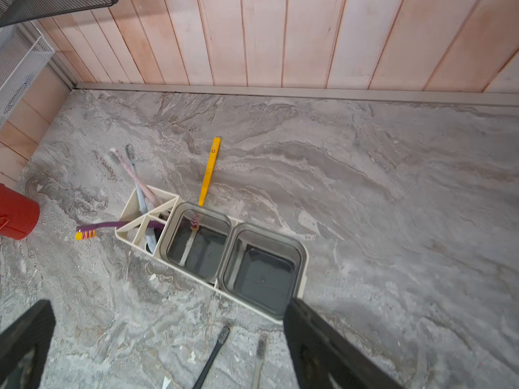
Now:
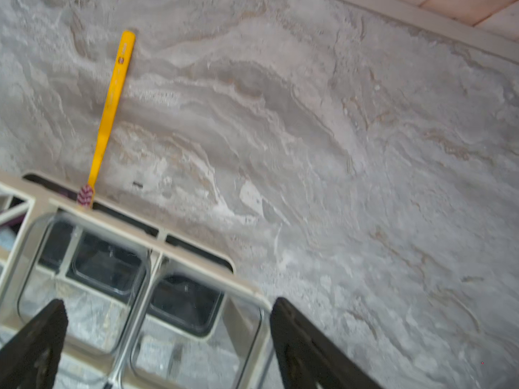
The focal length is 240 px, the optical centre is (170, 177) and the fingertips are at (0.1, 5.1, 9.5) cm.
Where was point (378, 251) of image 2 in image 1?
[440, 260]
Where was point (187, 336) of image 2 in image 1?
[269, 324]
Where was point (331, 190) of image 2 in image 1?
[375, 213]
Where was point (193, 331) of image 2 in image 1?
[272, 313]
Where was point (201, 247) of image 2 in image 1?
[271, 249]
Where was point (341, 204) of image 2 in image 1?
[388, 223]
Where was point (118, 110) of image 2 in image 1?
[212, 175]
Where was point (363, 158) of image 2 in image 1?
[399, 188]
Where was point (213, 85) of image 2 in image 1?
[270, 156]
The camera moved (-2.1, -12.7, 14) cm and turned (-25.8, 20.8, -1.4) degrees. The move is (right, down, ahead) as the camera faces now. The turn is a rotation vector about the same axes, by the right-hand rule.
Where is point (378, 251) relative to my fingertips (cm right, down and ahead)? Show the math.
In image 1: (440, 260)
Lens distortion: small
Corrected for the turn = (440, 260) rotated by (25.8, -20.8, 1.4) degrees = (289, 145)
Disparity in y = 145 − 251 = -106 px
Pixels from centre = 145 − 177 = -32 px
Depth = (focal length × move down − pixels from centre × move ahead) ÷ disparity = (240 × (-12.7) − (-32) × 14) ÷ (-106) = (-3048 − (-448)) ÷ (-106) = -2600 ÷ (-106) = 24.5 cm
Right of the camera ≈ 21.3 cm
Down from the camera ≈ 7.1 cm
Offset = (right, down, depth) − fingertips = (21.3, 7.1, 24.5) − (0.1, 5.1, 9.5) = (21.2, 2.0, 15.0) cm
Between the fingers? no
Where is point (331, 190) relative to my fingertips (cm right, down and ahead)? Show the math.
In image 1: (375, 213)
Lens distortion: small
Corrected for the turn = (375, 213) rotated by (25.8, -20.8, 1.4) degrees = (259, 108)
Disparity in y = 108 − 190 = -82 px
Pixels from centre = 108 − 177 = -69 px
Depth = (focal length × move down − pixels from centre × move ahead) ÷ disparity = (240 × (-12.7) − (-69) × 14) ÷ (-82) = (-3048 − (-966)) ÷ (-82) = -2082 ÷ (-82) = 25.4 cm
Right of the camera = (x − centre x) × depth ÷ focal length = (331 − 170) × 25.4 ÷ 240 = 17.0 cm
Down from the camera = (y − centre y) × depth ÷ focal length = (190 − 177) × 25.4 ÷ 240 = 1.4 cm
Offset = (right, down, depth) − fingertips = (17.0, 1.4, 25.4) − (0.1, 5.1, 9.5) = (16.9, -3.7, 15.9) cm
Between the fingers? no
